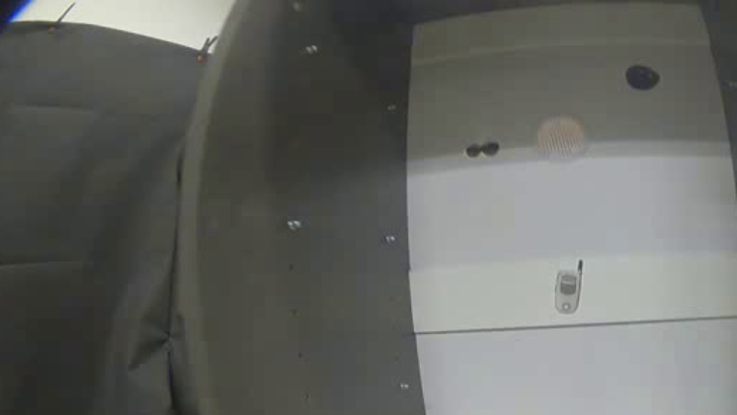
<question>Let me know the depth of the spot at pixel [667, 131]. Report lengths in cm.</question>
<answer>41.2</answer>
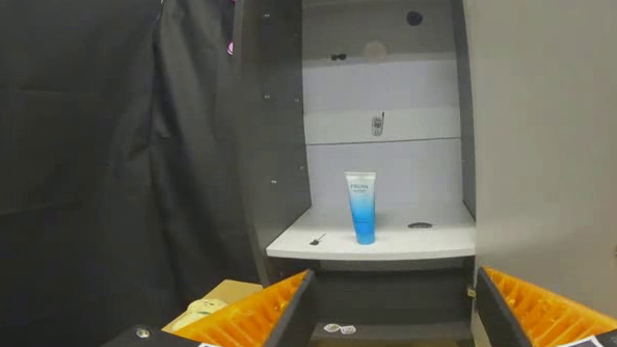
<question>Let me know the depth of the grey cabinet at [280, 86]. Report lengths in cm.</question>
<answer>62.3</answer>
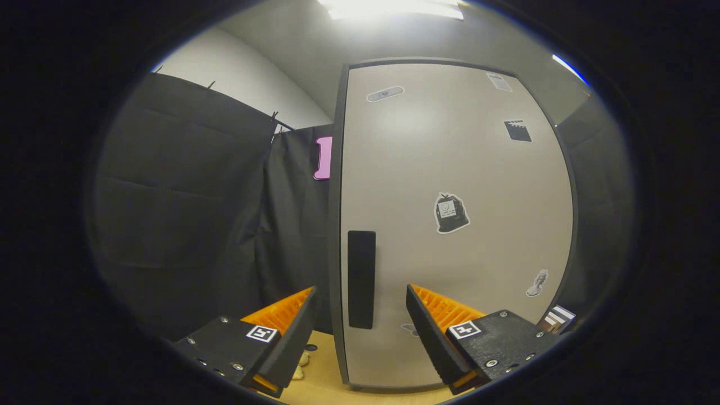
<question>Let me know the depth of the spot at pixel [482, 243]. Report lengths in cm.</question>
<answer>17.0</answer>
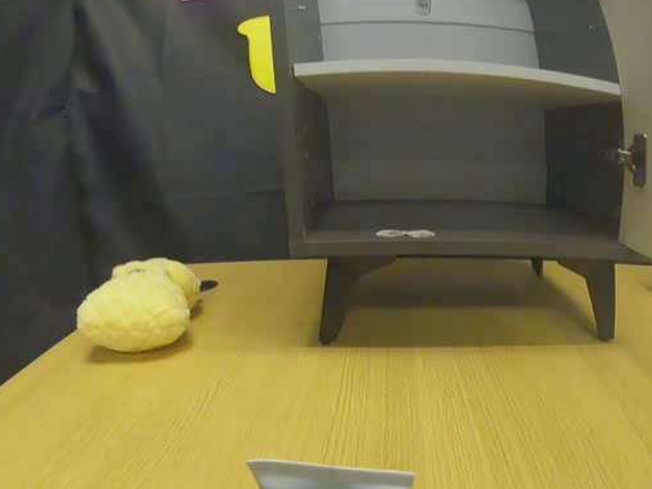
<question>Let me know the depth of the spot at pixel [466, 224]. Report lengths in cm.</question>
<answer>45.3</answer>
